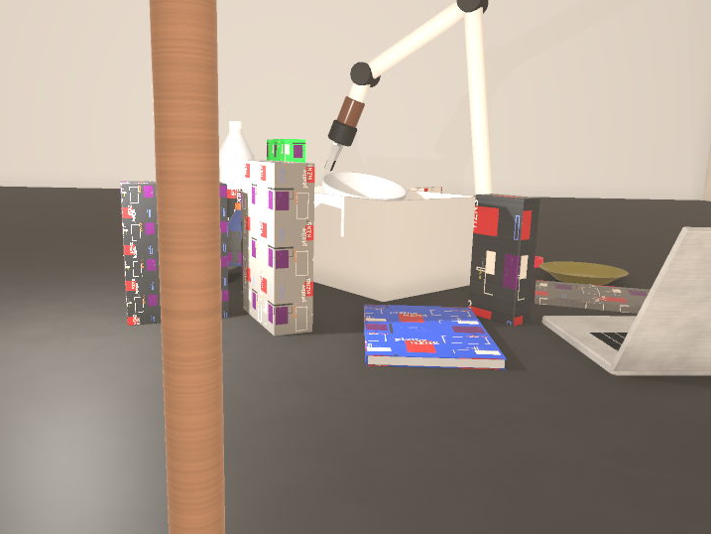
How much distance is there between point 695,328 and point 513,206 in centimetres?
30.2

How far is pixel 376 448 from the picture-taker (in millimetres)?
520

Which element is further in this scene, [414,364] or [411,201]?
[411,201]

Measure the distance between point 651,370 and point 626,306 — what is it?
31.7cm

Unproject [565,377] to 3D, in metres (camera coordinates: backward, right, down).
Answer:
(-0.701, 0.242, 0.127)

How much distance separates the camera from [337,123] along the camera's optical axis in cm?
166.7

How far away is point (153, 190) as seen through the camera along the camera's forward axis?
0.830 meters

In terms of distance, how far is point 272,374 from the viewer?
2.238ft

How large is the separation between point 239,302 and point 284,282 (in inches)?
8.34

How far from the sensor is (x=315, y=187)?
4.455 ft

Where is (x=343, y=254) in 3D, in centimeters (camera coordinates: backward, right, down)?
(-109.4, -2.2, -2.2)

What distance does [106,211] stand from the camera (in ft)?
7.496

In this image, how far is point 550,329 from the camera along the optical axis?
0.889 m

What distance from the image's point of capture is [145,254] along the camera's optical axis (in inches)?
33.15

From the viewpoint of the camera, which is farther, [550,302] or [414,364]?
[550,302]

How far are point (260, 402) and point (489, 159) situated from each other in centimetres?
107.6

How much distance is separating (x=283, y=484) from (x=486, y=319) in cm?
55.3

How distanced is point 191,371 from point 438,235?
2.812 feet

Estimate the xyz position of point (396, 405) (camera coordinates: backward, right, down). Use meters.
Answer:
(-0.610, 0.041, 0.139)

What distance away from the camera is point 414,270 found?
1069 mm
